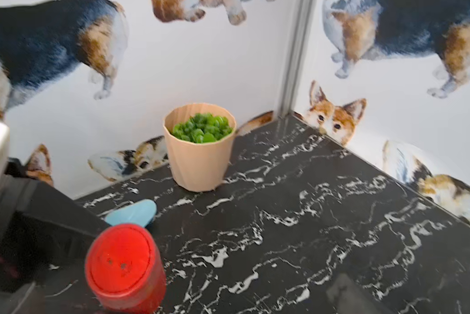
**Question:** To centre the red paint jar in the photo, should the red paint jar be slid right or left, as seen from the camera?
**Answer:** right

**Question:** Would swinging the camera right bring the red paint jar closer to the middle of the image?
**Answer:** no

